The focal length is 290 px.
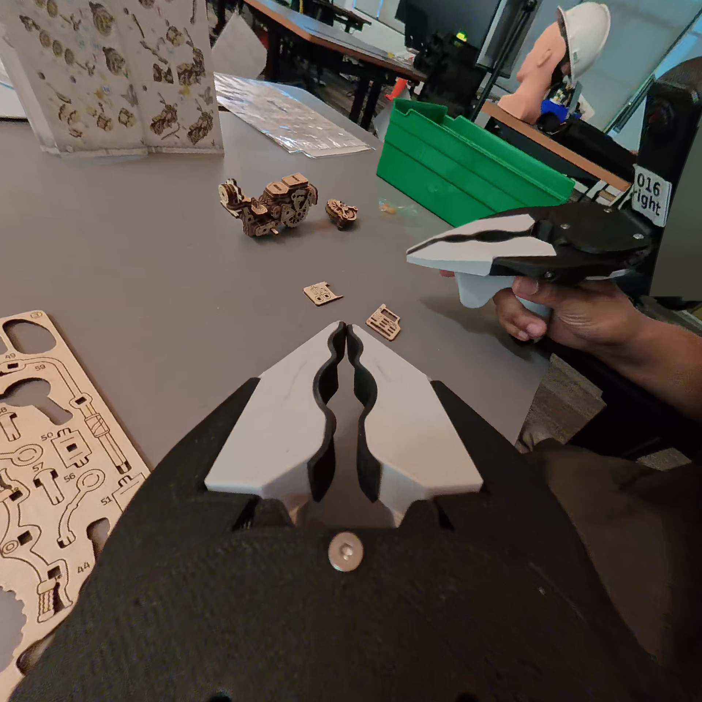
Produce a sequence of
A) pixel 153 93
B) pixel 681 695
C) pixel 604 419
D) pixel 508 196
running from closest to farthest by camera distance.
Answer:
pixel 681 695 < pixel 153 93 < pixel 604 419 < pixel 508 196

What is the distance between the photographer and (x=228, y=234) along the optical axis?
27.6cm

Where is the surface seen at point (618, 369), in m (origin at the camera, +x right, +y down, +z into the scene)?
(0.259, 0.018, 0.286)

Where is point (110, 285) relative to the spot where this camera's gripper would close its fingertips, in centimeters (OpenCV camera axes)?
(-16.4, -3.0, 4.8)

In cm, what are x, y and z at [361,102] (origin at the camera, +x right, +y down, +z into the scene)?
(9.2, -220.2, 260.7)

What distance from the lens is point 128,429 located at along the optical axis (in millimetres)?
152

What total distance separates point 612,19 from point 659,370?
7.29m

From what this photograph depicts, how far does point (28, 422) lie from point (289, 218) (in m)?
0.24

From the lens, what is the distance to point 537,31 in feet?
14.20

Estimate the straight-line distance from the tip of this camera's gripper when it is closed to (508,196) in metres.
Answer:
0.39

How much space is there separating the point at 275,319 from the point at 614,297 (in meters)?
0.28

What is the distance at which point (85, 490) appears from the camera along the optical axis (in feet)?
0.42

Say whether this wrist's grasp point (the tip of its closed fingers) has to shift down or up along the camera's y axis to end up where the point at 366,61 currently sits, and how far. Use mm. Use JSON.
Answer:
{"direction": "up", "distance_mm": 2119}

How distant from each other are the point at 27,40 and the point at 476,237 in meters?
0.36

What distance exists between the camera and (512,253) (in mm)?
208

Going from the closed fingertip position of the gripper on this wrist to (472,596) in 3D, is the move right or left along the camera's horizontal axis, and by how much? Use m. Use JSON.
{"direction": "right", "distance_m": 0.019}

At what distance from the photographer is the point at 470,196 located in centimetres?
43.6

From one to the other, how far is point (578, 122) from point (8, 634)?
1891mm

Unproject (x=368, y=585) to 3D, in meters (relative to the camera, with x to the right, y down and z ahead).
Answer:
(0.003, 0.037, 0.046)

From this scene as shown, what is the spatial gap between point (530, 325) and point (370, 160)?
1.492 ft

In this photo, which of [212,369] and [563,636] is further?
[212,369]

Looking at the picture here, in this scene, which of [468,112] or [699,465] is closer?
[699,465]

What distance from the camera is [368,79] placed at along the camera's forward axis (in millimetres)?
2464

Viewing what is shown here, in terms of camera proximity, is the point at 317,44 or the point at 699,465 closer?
the point at 699,465

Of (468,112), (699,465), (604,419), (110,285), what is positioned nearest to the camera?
(110,285)

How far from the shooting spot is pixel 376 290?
0.975ft

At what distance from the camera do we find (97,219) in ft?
0.77
